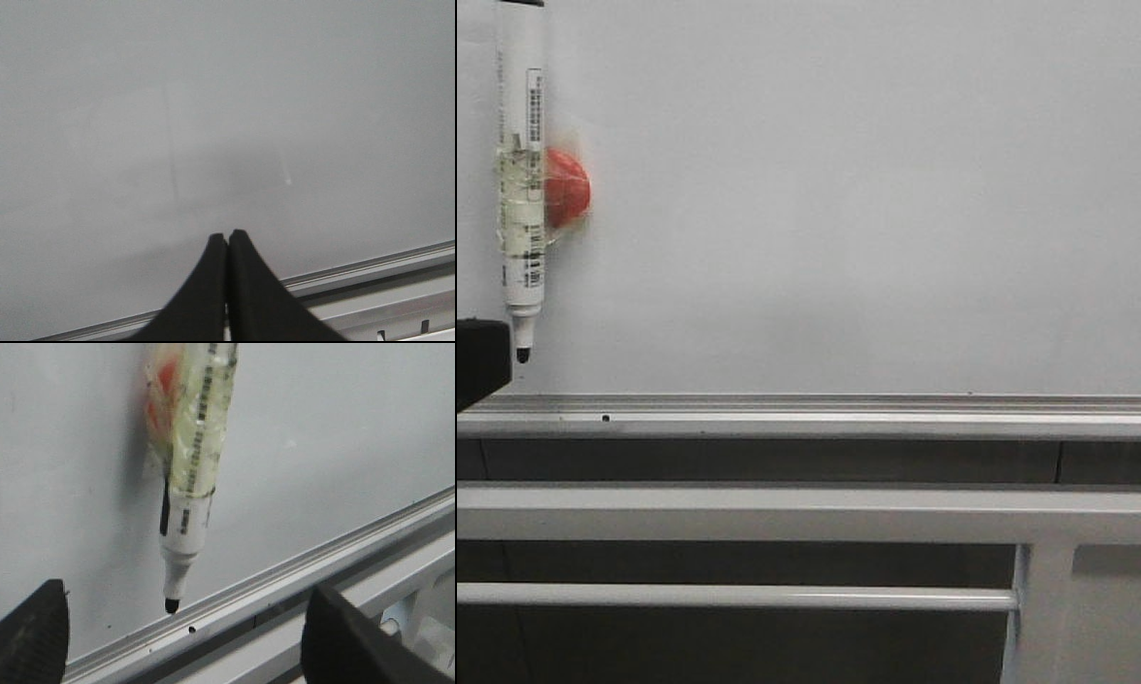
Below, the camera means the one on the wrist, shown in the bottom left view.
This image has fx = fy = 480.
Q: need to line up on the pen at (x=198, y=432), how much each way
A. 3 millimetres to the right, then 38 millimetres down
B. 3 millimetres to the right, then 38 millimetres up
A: B
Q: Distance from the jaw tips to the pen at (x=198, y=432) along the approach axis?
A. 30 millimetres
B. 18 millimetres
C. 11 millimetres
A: A
